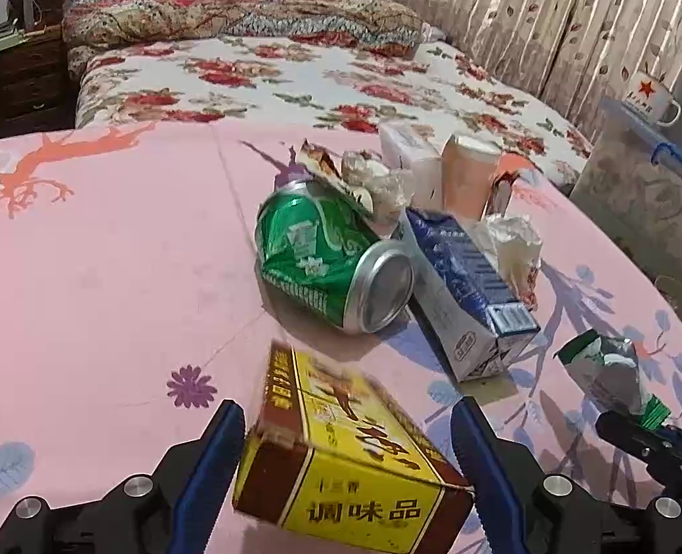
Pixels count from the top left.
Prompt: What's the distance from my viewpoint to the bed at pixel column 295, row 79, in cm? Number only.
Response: 92.1

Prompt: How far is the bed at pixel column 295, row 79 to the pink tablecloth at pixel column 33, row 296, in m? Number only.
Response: 0.876

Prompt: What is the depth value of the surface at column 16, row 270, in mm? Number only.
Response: 220

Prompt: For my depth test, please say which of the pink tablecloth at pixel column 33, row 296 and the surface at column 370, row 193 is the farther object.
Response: surface at column 370, row 193

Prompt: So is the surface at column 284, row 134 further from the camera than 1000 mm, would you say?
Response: no

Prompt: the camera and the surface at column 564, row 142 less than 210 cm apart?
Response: yes

